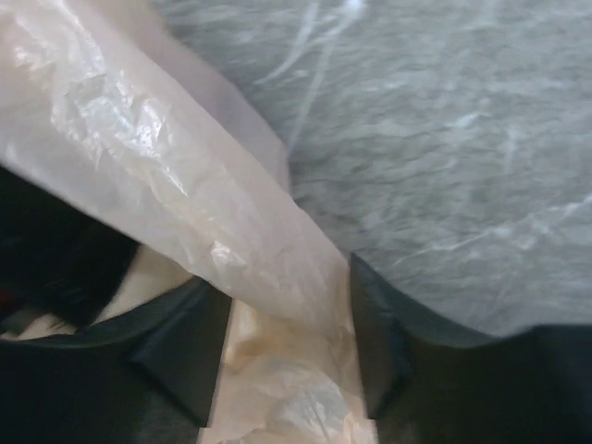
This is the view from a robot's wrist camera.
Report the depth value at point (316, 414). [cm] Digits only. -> 21.2
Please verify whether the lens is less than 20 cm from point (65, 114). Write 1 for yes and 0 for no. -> 1
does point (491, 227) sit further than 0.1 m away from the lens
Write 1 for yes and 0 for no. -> 1
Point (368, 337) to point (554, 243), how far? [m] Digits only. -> 0.153
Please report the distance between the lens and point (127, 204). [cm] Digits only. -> 12.4
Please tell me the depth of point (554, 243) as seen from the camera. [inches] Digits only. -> 7.6
